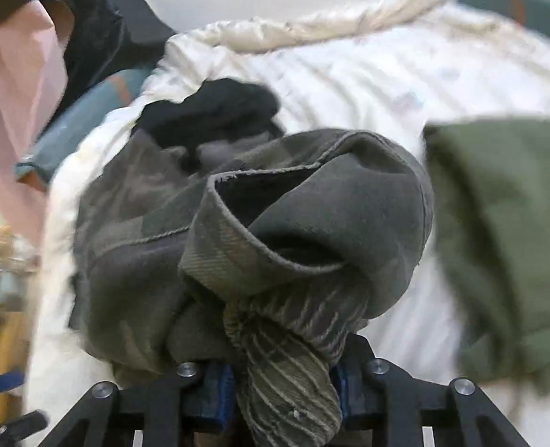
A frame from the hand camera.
> What distance separates the surface at (468, 279) from the camera?
19.7 centimeters.
> Estimate the distance from the camera to the surface at (219, 324).
8.7 centimeters.
> What is the depth value of the surface at (297, 434)?
6.3 centimeters.
> Kindly provide the distance between the surface at (458, 183) and the surface at (468, 279).
10.0 centimeters.
> Please compute the straight-line distance between the surface at (54, 343) and the surface at (297, 434).
45.6 centimeters.
> What distance is the surface at (458, 183) from the camera at?
24.4 centimeters.
> Distance of the surface at (387, 399) from the lens?
5.9 centimeters.
> Estimate depth: the surface at (153, 27).
90.7 centimeters.
